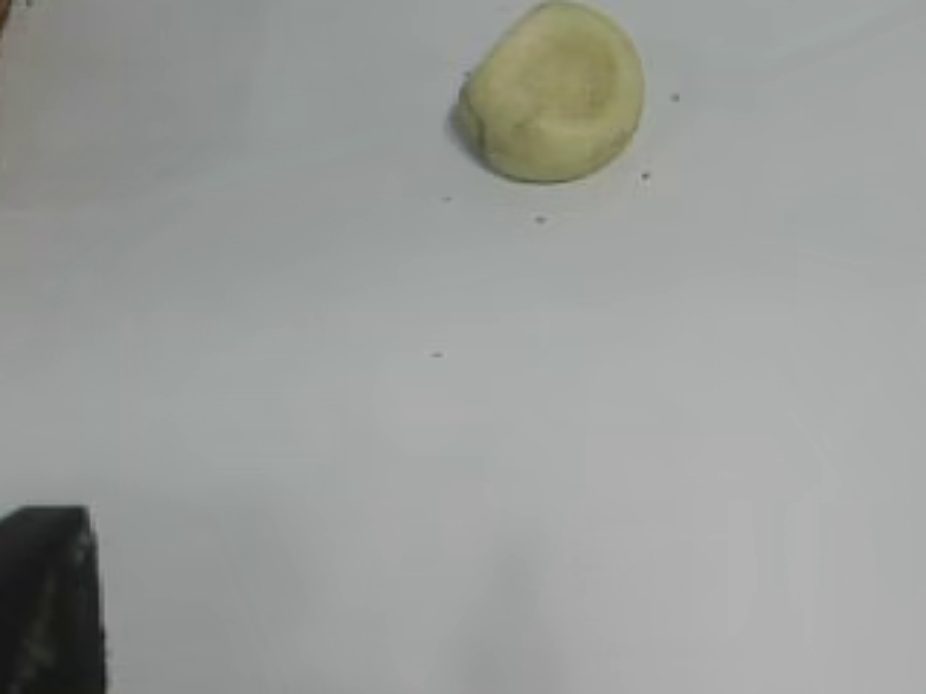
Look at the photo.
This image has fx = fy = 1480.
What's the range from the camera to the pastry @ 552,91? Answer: 474 millimeters
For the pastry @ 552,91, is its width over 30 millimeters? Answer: Yes
